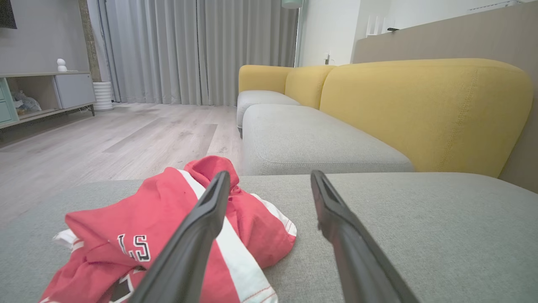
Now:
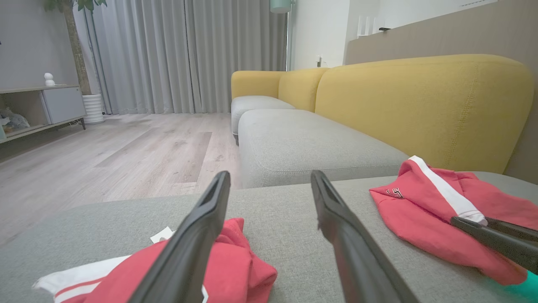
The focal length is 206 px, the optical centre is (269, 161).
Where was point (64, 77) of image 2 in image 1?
[75, 63]
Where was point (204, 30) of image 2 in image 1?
[215, 22]
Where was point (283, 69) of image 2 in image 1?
[291, 65]
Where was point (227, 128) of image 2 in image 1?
[232, 121]
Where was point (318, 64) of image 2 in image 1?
[326, 61]
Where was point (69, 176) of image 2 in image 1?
[78, 159]
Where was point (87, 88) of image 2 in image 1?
[98, 75]
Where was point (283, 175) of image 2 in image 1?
[281, 167]
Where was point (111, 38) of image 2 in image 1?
[123, 26]
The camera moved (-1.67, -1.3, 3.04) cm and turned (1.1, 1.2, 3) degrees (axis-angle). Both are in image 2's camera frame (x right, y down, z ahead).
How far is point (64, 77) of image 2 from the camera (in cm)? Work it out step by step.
Match in image 1: (75, 63)
Lens distortion: too large to triangulate
Depth: about 233.3 cm
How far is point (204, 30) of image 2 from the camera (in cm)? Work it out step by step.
Match in image 1: (215, 22)
Lens distortion: small
With the camera's turn undone = (215, 22) rotated by (-1.1, -1.2, -3) degrees = (204, 30)
Parallax in x = 204 - 204 = 0 px, too small to triangulate
Depth: about 301.7 cm
